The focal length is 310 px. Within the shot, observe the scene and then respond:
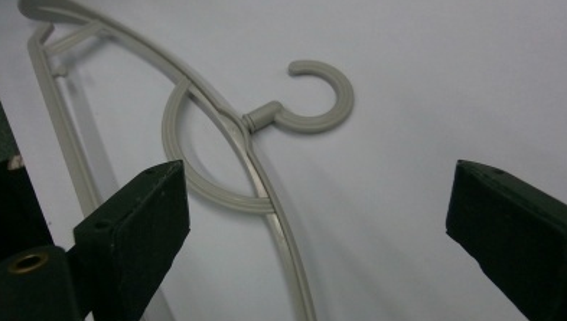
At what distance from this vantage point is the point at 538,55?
225 millimetres

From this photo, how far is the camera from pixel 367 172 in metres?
0.192

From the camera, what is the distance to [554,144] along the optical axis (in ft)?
0.627

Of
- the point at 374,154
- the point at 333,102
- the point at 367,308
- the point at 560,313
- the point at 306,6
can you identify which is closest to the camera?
the point at 560,313

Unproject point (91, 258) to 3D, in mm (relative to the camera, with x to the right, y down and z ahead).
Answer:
(-38, 19, 63)

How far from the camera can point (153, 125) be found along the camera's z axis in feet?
0.716

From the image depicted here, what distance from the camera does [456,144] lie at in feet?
0.643

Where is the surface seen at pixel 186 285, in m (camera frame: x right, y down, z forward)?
(-0.051, 0.066, 0.167)

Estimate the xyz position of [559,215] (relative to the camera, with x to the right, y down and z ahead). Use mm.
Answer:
(57, 11, 63)

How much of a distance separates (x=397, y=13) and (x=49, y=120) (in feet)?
0.918

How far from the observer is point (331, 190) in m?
0.188

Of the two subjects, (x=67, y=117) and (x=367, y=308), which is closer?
(x=367, y=308)

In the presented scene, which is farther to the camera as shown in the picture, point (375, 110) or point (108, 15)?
point (108, 15)

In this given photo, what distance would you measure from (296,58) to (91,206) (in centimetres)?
17.2

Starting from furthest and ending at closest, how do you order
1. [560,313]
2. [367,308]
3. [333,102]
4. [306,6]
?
[306,6] > [333,102] > [367,308] > [560,313]

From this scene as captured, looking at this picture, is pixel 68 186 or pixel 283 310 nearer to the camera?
pixel 283 310

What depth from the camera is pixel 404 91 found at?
0.218 m

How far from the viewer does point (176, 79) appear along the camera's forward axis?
23.6 cm

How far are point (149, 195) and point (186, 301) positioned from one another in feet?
0.363

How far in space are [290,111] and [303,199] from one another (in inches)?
2.55

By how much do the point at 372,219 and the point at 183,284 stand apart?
109 millimetres

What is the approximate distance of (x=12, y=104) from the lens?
233 millimetres

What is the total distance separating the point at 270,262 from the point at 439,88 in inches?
6.49
